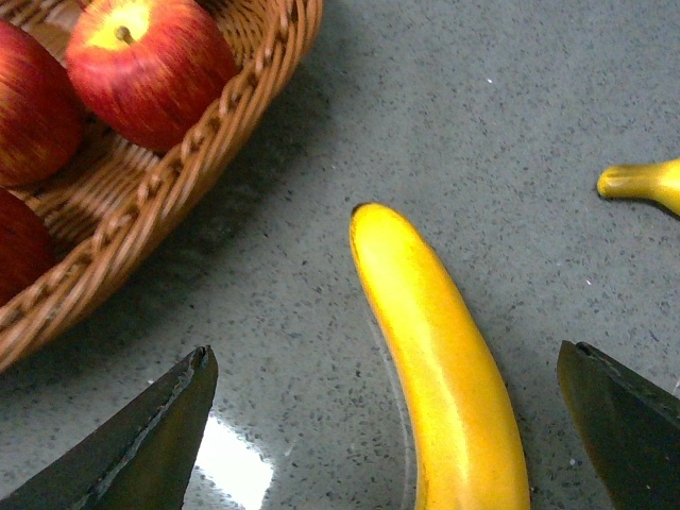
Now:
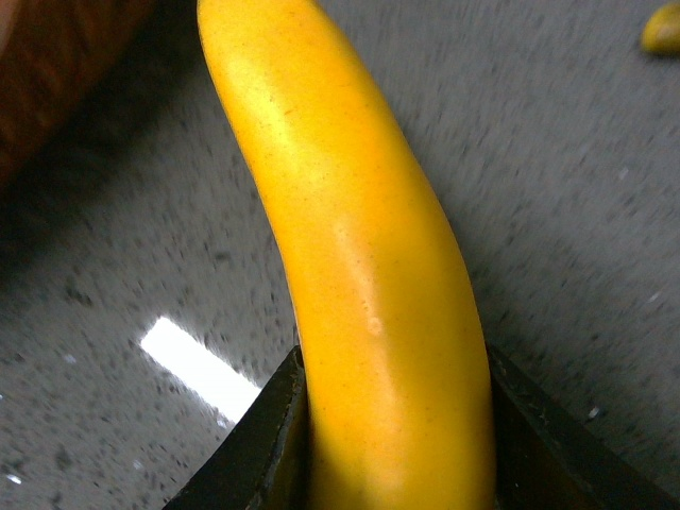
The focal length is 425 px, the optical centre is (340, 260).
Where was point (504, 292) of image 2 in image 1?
[504, 369]
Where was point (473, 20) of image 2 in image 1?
[478, 165]
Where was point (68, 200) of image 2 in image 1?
[177, 287]
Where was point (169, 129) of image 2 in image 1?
[254, 236]
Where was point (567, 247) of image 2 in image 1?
[550, 336]
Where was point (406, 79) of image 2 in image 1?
[430, 206]
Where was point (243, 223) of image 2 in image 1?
[311, 310]
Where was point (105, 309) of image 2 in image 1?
hidden
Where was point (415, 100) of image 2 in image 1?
[437, 222]
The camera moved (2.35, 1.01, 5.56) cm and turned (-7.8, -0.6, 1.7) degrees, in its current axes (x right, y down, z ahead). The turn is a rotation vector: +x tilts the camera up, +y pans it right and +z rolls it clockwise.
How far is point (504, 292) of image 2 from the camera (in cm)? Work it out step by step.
Match in image 1: (504, 369)
Lens distortion: small
With the camera's turn undone = (504, 369) rotated by (7.8, 0.6, -1.7) degrees = (507, 305)
Shift in y = 305 - 292 = 13 px
Pixels from centre = 305 - 260 = 45 px
Depth = (focal length * move down - pixels from centre * move ahead) / shift = (425 * 1.01 - 45 * 5.56) / 13 = (429.25 - 250.2) / 13 = 179.05 / 13 = 13.8 cm
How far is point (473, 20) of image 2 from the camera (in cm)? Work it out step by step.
Match in image 1: (478, 165)
Lens distortion: small
With the camera's turn undone = (478, 165) rotated by (7.8, 0.6, -1.7) degrees = (485, 97)
Shift in y = 97 - 20 = 77 px
Pixels from centre = 97 - 260 = -163 px
Depth = (focal length * move down - pixels from centre * move ahead) / shift = (425 * 1.01 - (-163) * 5.56) / 77 = (429.25 - (-906.28)) / 77 = 1335.53 / 77 = 17.3 cm
